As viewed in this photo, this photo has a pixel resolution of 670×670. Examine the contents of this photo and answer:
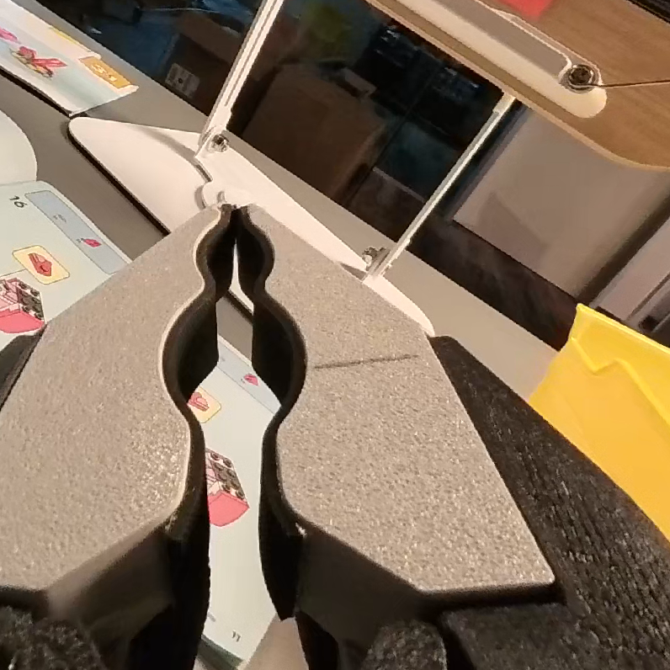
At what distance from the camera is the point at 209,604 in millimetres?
188

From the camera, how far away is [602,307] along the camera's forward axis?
4.145m

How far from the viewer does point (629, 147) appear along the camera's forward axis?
324 millimetres

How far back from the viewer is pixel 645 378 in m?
0.270

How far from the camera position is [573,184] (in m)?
3.940

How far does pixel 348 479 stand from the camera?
3.09 inches
